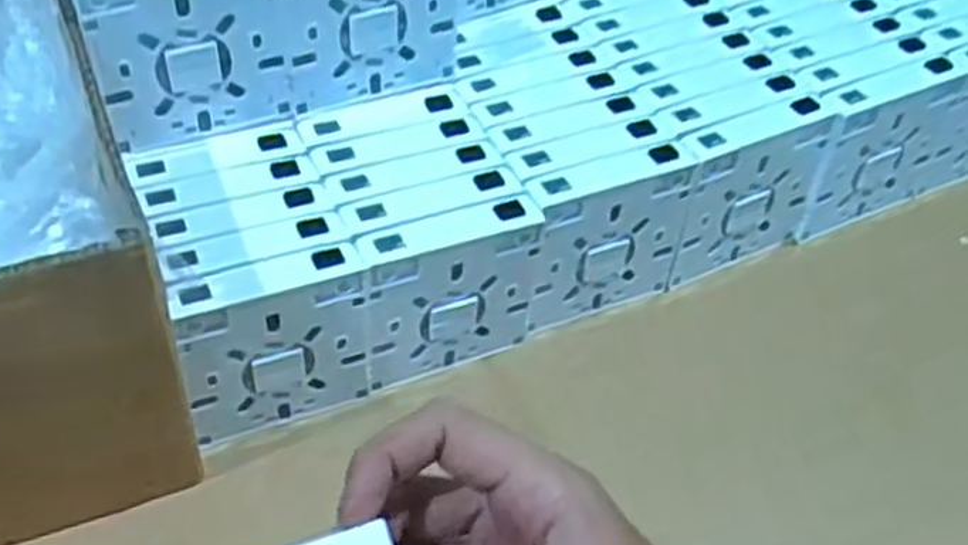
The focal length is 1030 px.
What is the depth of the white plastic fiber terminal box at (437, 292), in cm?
48.3
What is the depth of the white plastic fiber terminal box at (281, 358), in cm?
46.1
